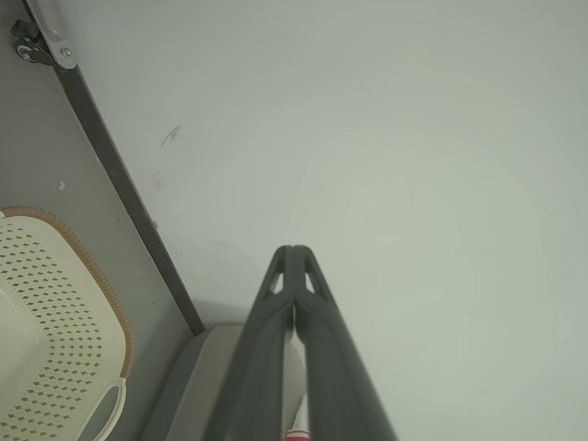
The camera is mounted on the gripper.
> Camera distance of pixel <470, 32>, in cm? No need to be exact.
In camera coordinates, pixel <470, 32> has a depth of 42 cm.
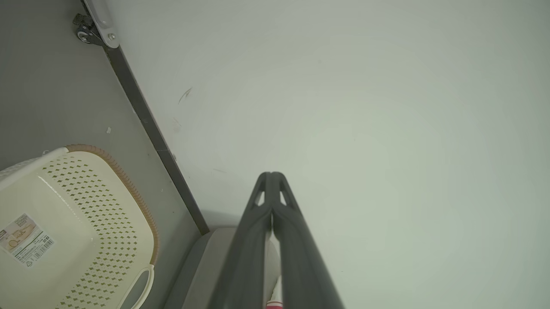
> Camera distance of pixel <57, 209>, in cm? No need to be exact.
In camera coordinates, pixel <57, 209> has a depth of 37 cm.
